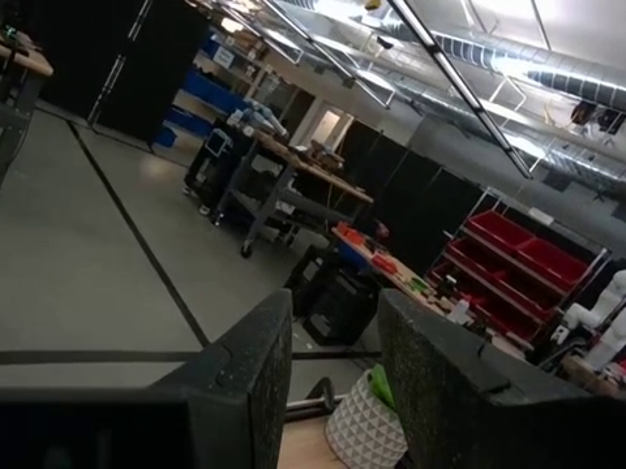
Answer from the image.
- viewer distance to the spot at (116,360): 1.83 metres
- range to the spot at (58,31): 4.20 metres
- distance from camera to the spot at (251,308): 3.12 metres
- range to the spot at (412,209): 5.10 metres
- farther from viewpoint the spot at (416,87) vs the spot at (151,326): The spot at (416,87)
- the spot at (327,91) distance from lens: 5.87 metres
